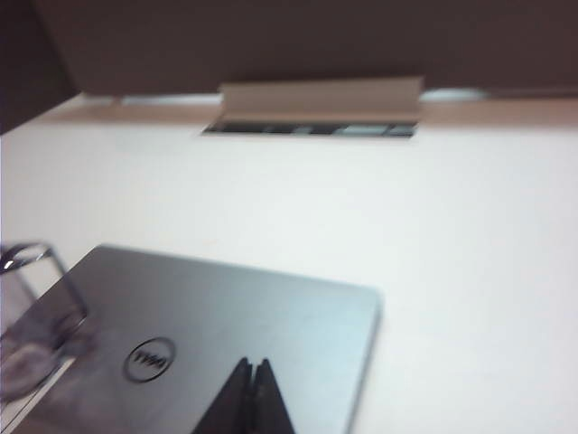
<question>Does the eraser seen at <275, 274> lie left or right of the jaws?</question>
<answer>The camera can't see the eraser from here.</answer>
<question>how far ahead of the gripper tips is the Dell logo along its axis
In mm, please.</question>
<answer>Estimated 153 millimeters.</answer>
